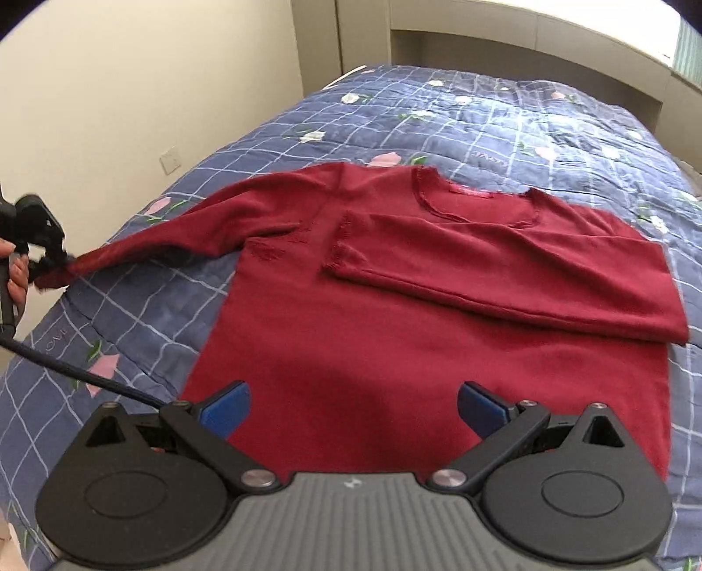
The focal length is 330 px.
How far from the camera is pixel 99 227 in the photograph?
88.3 centimetres

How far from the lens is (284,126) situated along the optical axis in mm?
553

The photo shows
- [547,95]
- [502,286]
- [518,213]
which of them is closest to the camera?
[502,286]

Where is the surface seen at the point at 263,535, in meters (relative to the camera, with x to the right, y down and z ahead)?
(-0.015, 0.037, 0.041)

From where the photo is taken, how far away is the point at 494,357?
22.1 cm

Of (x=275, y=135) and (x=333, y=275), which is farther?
(x=275, y=135)

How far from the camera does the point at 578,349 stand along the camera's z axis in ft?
0.696

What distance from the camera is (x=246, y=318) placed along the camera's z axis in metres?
0.260

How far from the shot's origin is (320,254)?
0.996 ft

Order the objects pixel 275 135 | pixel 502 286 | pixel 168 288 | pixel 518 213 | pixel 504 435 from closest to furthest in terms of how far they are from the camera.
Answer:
pixel 504 435, pixel 502 286, pixel 168 288, pixel 518 213, pixel 275 135

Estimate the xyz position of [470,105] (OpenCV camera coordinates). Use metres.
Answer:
(0.261, -0.457, 0.608)

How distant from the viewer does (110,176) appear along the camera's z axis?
849 mm

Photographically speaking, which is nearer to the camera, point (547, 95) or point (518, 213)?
point (518, 213)

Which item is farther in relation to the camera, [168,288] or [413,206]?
[413,206]

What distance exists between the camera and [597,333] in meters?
0.216

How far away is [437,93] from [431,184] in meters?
0.496

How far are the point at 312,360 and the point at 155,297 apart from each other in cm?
19.5

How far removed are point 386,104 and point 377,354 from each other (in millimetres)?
597

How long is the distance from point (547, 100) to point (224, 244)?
2.956 feet

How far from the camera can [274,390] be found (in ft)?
0.721

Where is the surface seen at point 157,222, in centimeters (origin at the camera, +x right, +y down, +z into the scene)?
(-27.4, -11.5, 38.0)

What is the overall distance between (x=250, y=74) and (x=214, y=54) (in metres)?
0.256

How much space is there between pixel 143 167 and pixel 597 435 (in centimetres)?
137.5
